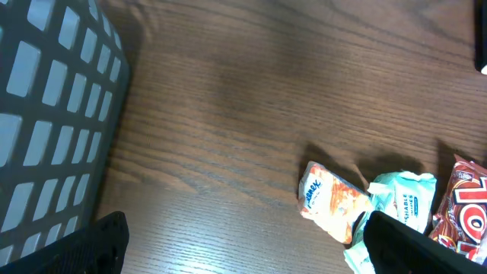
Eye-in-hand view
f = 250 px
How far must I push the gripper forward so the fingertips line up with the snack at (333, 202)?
100 millimeters

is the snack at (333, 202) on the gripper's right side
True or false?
true

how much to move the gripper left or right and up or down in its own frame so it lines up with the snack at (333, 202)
right: 79 millimeters, then down: 76 millimeters

